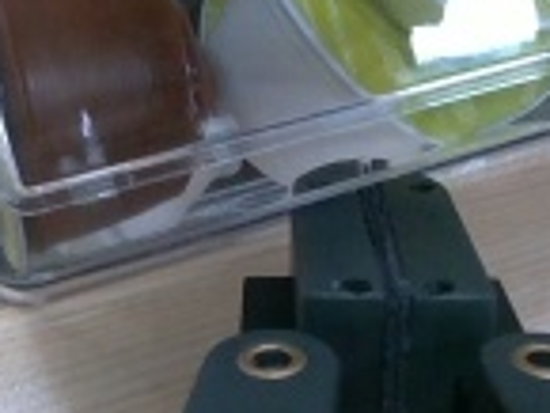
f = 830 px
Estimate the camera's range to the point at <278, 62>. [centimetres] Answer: Somewhere near 13.1 centimetres.
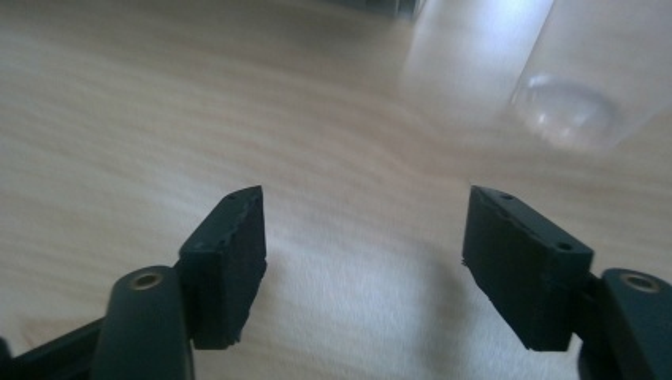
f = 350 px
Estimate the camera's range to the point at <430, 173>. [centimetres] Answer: Somewhere near 13.6 centimetres.
